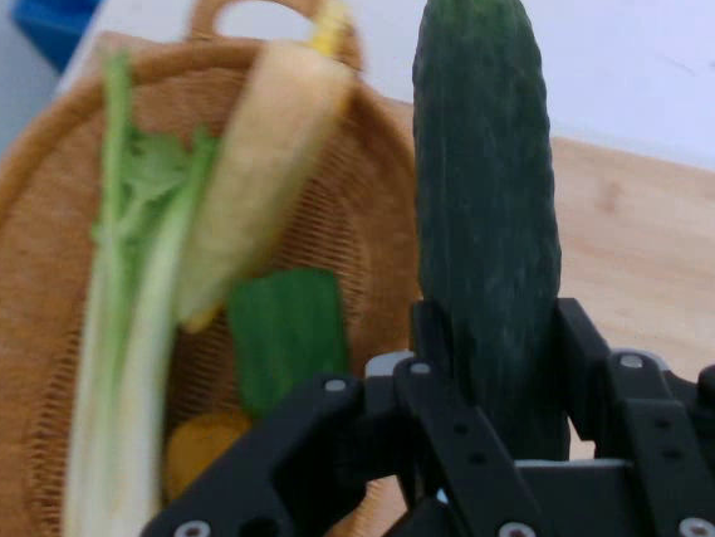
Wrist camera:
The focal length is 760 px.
1. Is it the spot at pixel [669, 306] or the cucumber that's farther from the camera?
My answer is the spot at pixel [669, 306].
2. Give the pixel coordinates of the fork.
I don't see the fork anywhere in the frame.
3. Point to the basket.
[28, 333]
